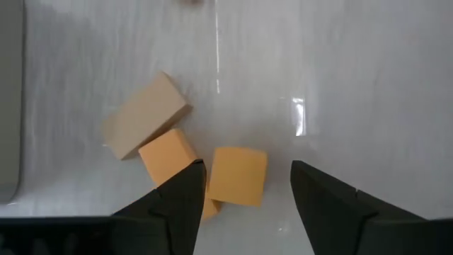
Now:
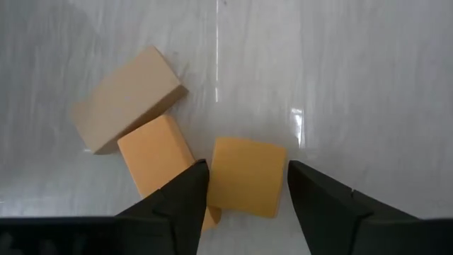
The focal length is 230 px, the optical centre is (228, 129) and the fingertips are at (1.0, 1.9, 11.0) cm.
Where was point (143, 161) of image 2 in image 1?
[160, 166]
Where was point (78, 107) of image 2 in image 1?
[106, 124]
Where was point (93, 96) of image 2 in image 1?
[117, 115]
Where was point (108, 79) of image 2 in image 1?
[128, 101]
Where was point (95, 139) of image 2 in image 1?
[120, 150]
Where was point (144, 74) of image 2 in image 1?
[156, 96]
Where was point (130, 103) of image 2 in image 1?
[147, 120]
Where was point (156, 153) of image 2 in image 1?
[170, 159]
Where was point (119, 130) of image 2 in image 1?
[139, 142]
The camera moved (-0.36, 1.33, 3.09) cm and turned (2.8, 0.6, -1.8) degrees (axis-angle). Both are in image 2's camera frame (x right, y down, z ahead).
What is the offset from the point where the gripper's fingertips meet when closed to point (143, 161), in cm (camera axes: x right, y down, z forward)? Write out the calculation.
In image 1: (160, 166)
Lens distortion: small
Corrected for the turn = (160, 166) rotated by (-2.8, -0.6, 1.8) degrees = (155, 176)
Disparity in y = 176 - 161 = 15 px
Pixels from centre = 176 - 129 = 47 px
Depth = (focal length * move down - pixels from centre * move ahead) / disparity = (230 * 1.33 - 47 * 3.09) / 15 = (305.9 - 145.23) / 15 = 160.67 / 15 = 10.7 cm
Right of the camera = (x - centre x) * depth / focal length = (143 - 228) * 10.7 / 230 = -4.0 cm
Down from the camera = (y - centre y) * depth / focal length = (161 - 129) * 10.7 / 230 = 1.5 cm
Offset = (right, down, depth) - fingertips = (-4.0, 1.5, 10.7) - (1.0, 1.9, 11.0) = (-5.0, -0.4, -0.3) cm
Between the fingers? maybe
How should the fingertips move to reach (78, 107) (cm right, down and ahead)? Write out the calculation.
In image 1: (106, 124)
Lens distortion: small
Corrected for the turn = (106, 124) rotated by (-2.8, -0.6, 1.8) degrees = (103, 131)
Disparity in x = 103 - 78 = 25 px
Pixels from centre = 103 - 228 = -125 px
Depth = (focal length * move right - pixels from centre * move ahead) / disparity = (230 * (-0.36) - (-125) * 3.09) / 25 = (-82.8 - (-386.25)) / 25 = 303.45 / 25 = 12.1 cm
Right of the camera = (x - centre x) * depth / focal length = (78 - 228) * 12.1 / 230 = -7.9 cm
Down from the camera = (y - centre y) * depth / focal length = (107 - 129) * 12.1 / 230 = -1.2 cm
Offset = (right, down, depth) - fingertips = (-7.9, -1.2, 12.1) - (1.0, 1.9, 11.0) = (-8.9, -3.1, 1.1) cm
Between the fingers? no
